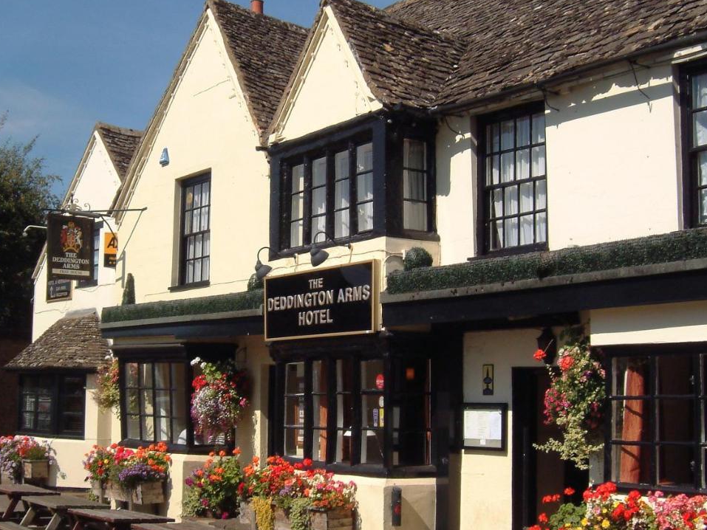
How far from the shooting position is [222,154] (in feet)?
55.0

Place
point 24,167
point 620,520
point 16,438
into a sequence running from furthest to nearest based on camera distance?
point 24,167 > point 16,438 > point 620,520

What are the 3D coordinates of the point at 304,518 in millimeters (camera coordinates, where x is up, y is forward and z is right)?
(-3047, 12557, -583)

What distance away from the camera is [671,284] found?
30.1 feet

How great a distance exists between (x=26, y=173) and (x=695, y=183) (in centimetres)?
2395

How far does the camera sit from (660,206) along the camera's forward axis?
397 inches

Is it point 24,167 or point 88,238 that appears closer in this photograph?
point 88,238

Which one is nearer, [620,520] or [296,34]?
[620,520]

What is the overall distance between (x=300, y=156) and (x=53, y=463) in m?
10.5

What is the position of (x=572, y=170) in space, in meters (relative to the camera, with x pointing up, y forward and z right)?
(1.02, 11.12, 2.36)

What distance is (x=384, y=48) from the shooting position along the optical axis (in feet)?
44.7

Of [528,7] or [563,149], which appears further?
[528,7]

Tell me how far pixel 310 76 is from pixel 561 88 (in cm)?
412

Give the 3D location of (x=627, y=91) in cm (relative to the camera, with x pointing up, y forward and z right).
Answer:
(180, 1063, 283)

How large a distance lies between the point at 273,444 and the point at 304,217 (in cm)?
320

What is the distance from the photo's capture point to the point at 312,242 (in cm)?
1403

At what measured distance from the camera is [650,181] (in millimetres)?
10240

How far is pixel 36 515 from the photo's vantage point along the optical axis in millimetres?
15481

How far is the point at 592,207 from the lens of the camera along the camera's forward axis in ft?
35.5

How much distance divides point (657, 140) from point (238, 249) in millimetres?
7655

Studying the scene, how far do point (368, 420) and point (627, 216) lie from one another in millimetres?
4404

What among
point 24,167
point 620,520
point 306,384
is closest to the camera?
point 620,520

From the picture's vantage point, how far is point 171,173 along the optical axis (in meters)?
18.0
